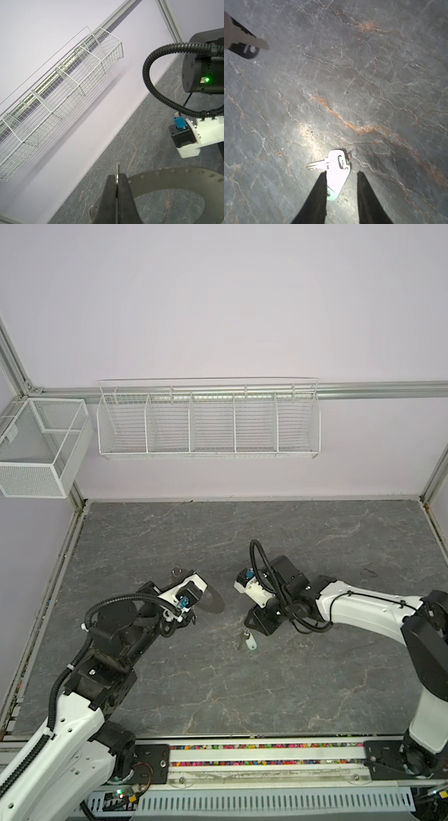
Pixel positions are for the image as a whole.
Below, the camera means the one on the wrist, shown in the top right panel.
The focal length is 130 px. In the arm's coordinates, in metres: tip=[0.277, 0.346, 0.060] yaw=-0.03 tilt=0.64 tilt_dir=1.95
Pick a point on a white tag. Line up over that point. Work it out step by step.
White tag: pixel (336, 170)
Where the gripper would land: (352, 160)
Offset right in the picture ≈ -0.018 m
Offset up in the picture ≈ -0.012 m
Picture right, in the arm's axes = (cos(yaw), sin(yaw)) = (cos(-0.03), sin(-0.03)) = (1.000, -0.030)
Picture up, in the arm's axes = (-sin(yaw), cos(yaw)) = (0.030, 1.000)
Move = offset right * picture right + offset up * picture up = -0.018 * (1.000, -0.030) + (-0.012) * (0.030, 1.000) = (-0.018, -0.011) m
Goal = tip + move = (0.277, 0.346) + (-0.018, -0.011) = (0.259, 0.335) m
Distance to move = sqrt((-0.018)^2 + (-0.011)^2) = 0.021 m
Lined up already (within 0.02 m)? 0.021 >= 0.02, so no
